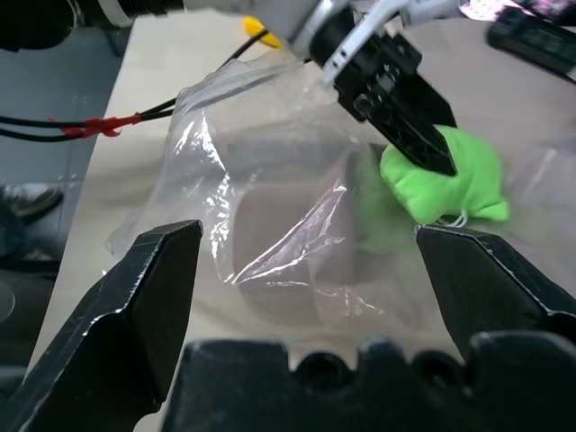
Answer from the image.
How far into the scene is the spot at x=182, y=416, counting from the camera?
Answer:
4.1 centimeters.
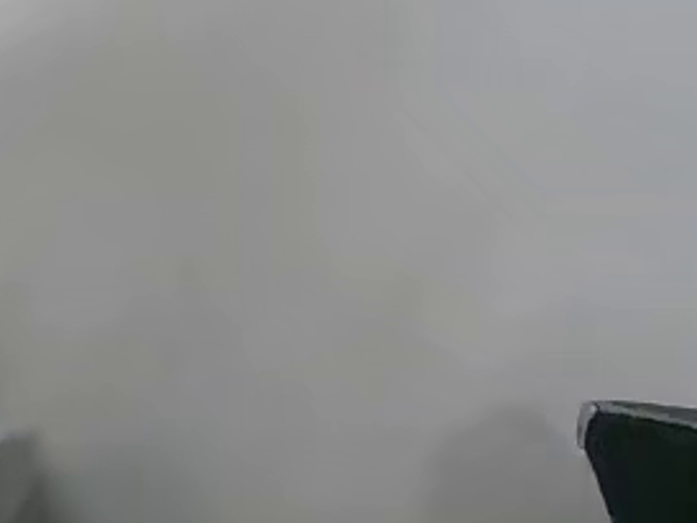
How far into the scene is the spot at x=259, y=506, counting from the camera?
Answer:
10.3 centimeters.
